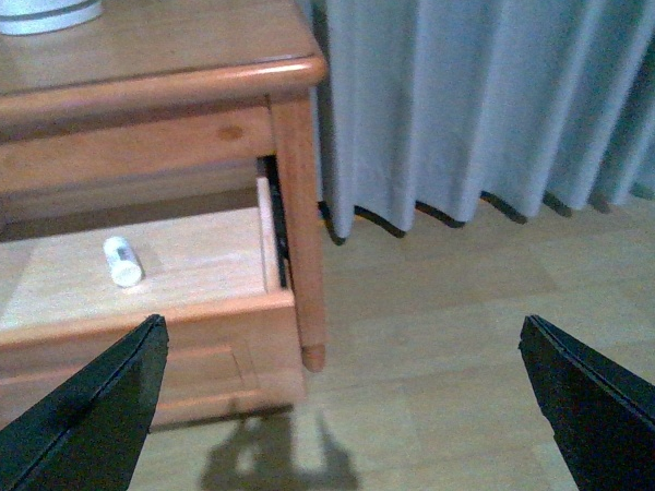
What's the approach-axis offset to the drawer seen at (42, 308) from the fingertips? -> Approx. 0.263 metres.
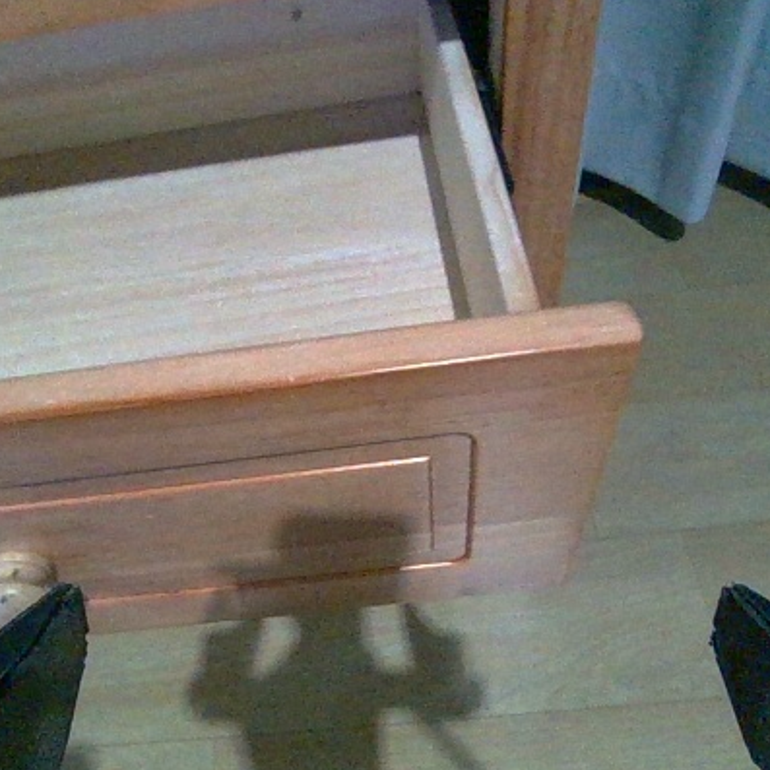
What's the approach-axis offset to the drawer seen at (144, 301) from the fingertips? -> Approx. 0.284 metres.
